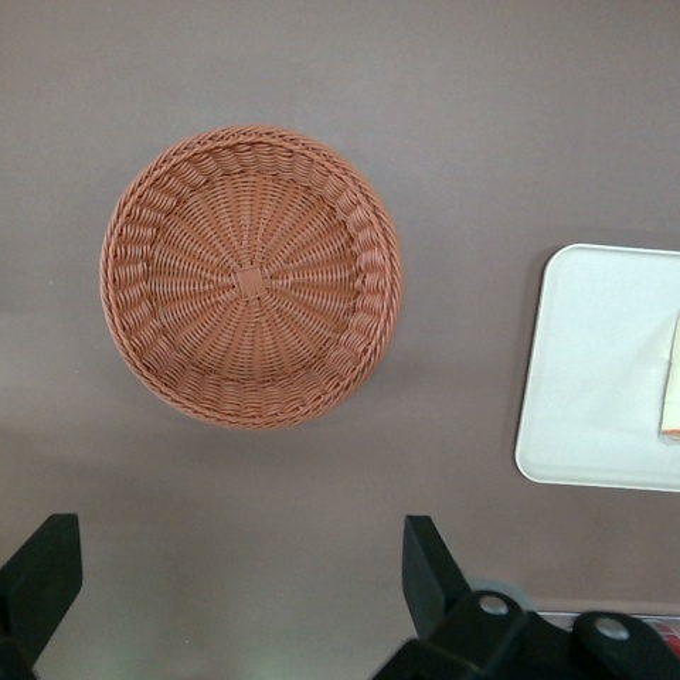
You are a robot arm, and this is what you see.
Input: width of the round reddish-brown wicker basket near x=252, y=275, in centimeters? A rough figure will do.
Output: Approximately 29 cm
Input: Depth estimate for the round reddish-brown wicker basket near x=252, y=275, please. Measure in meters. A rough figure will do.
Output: Approximately 0.57 m
